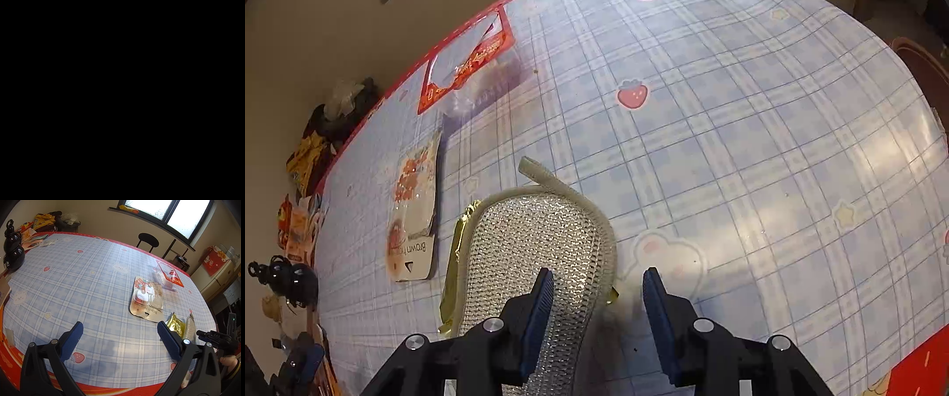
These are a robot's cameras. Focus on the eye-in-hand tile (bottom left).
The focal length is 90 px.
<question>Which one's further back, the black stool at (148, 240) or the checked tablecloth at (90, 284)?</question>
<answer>black stool</answer>
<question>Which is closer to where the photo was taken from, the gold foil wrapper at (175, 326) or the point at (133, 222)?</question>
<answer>gold foil wrapper at (175, 326)</answer>
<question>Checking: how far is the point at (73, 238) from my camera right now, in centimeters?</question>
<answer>39.4</answer>
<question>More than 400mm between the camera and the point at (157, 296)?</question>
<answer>No.</answer>
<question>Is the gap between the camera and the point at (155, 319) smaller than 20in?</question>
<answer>Yes.</answer>
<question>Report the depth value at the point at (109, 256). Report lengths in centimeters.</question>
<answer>36.7</answer>
